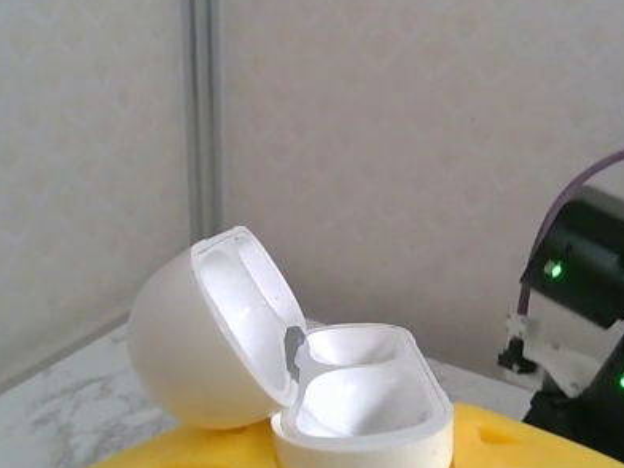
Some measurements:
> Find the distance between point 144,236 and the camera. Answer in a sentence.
The z-distance from the camera to point 144,236 is 84.1 centimetres.
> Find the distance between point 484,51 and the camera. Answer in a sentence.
The z-distance from the camera to point 484,51 is 66.3 centimetres.
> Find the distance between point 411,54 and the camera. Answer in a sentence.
The z-distance from the camera to point 411,54 is 70.7 centimetres.
